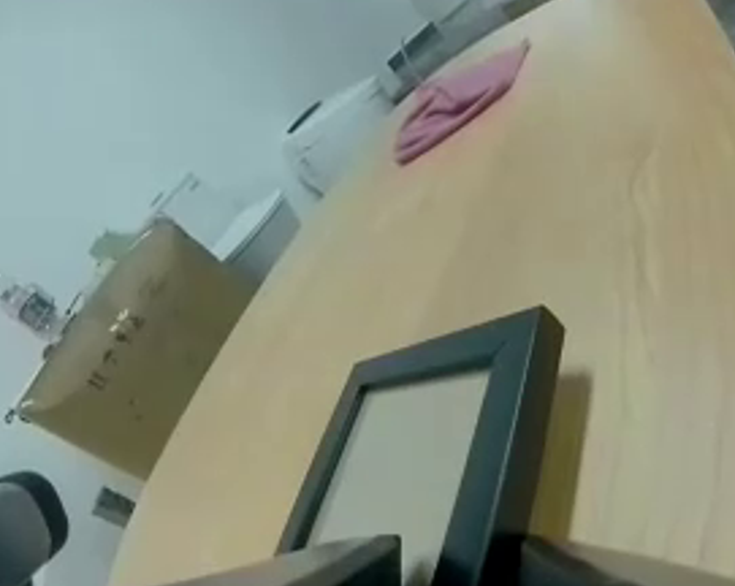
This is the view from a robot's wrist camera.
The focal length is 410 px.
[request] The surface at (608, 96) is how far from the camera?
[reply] Approximately 21.8 cm.
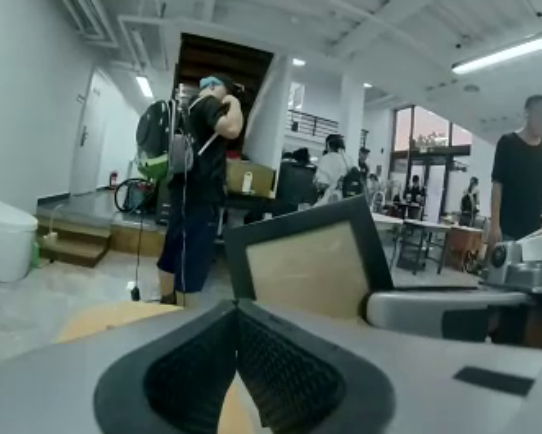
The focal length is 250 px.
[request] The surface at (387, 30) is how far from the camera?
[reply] Approximately 200.9 cm.
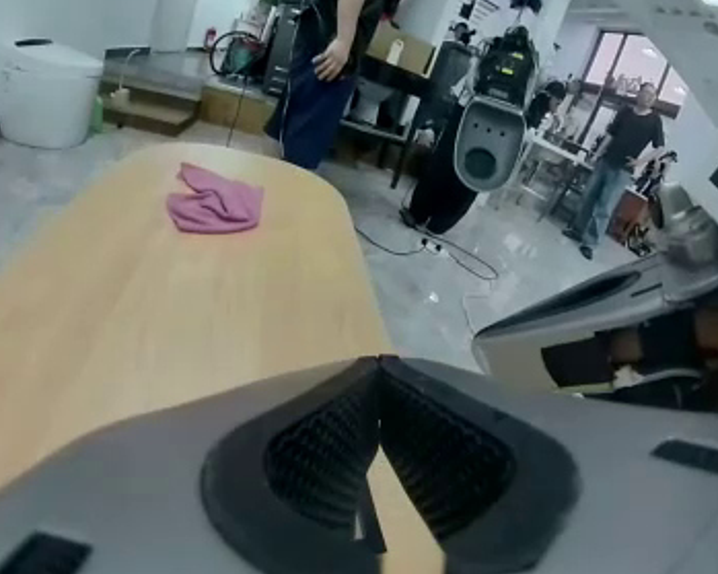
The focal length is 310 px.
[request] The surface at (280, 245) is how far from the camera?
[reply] Approximately 48.5 cm.
